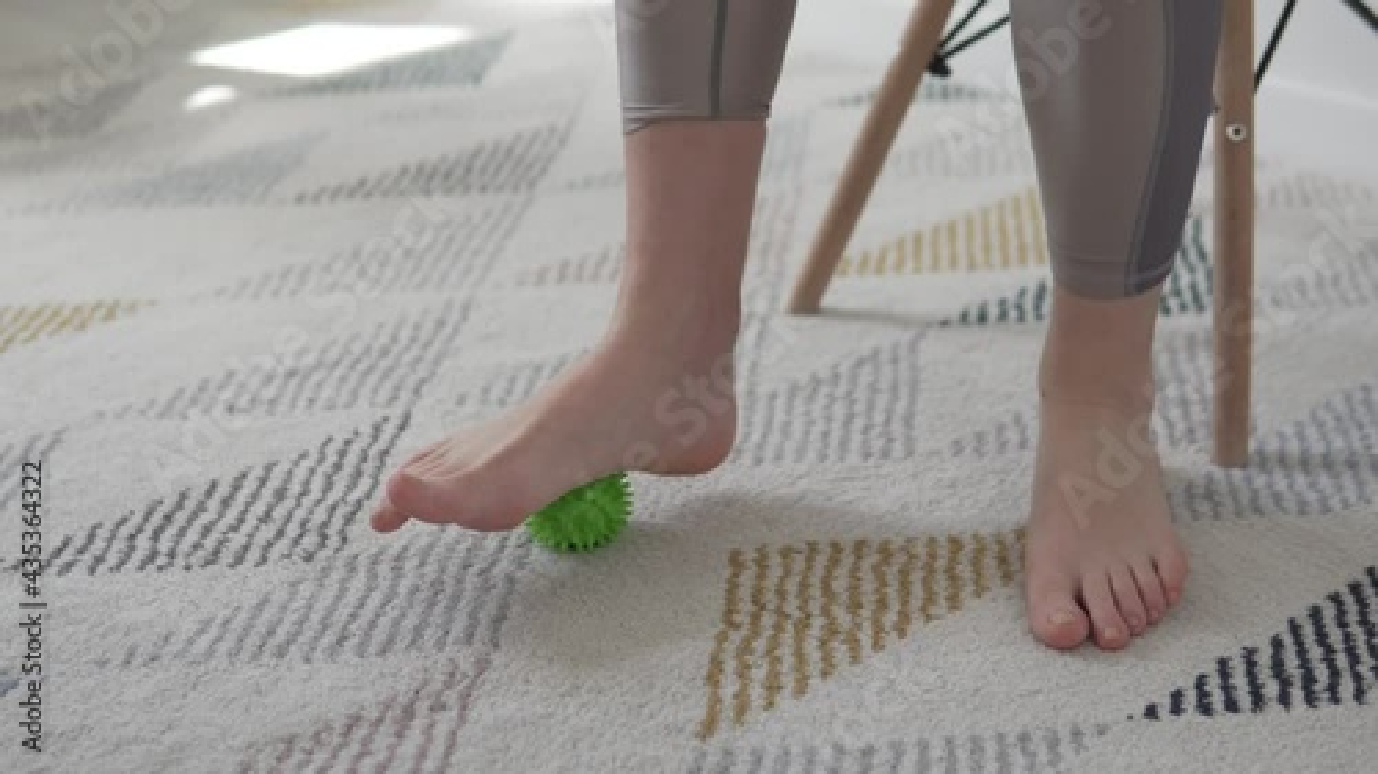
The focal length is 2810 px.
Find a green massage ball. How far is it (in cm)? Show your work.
Position in the image: (582, 516)
Endpoints: (533, 538), (629, 494)
Apparent span = sqrt((629 - 533)**2 + (538 - 494)**2) = 106 px
Actual span ~ 6.3 cm
Depth = focal length * actual span / apparent span = 2810 * 6.3 / 106 = 167.0 cm
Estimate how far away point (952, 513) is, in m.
1.704
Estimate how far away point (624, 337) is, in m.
1.676
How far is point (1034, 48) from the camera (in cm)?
155.7
